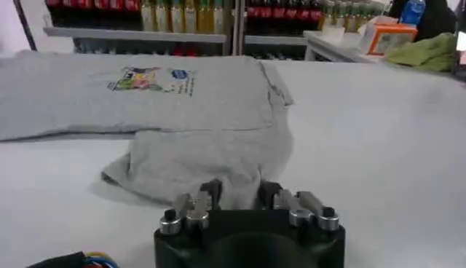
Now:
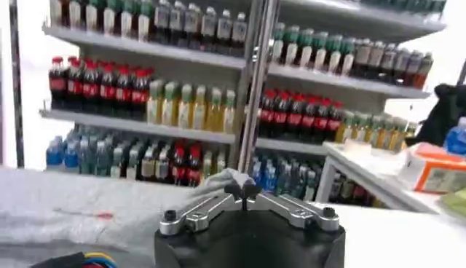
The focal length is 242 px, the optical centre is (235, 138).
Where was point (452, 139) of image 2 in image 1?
[407, 10]
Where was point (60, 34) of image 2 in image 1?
out of view
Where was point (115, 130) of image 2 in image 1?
[114, 41]
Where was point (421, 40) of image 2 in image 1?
out of view
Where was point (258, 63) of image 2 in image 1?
out of view
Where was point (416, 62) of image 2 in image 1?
out of view
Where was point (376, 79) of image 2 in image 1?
out of view
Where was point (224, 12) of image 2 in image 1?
out of view
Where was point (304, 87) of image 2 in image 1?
out of view
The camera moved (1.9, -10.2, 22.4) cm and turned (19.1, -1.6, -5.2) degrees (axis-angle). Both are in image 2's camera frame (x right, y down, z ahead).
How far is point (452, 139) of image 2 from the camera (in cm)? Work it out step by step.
Match in image 1: (407, 10)
Lens distortion: small
Corrected for the turn = (407, 10) rotated by (-19.1, 1.6, 5.2) degrees = (406, 114)
Shift in x = 406 − 452 = -46 px
Pixels from centre = 406 − 235 = 171 px
Depth = (focal length × move right − pixels from centre × move ahead) ÷ shift = (242 × 1.9 − 171 × 22.4) ÷ (-46) = (459.8 − 3830.4) ÷ (-46) = -3370.6 ÷ (-46) = 73.3 cm
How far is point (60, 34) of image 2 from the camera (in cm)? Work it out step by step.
Match in image 1: out of view, so can't triangulate
Estimated depth ≈ 102.7 cm
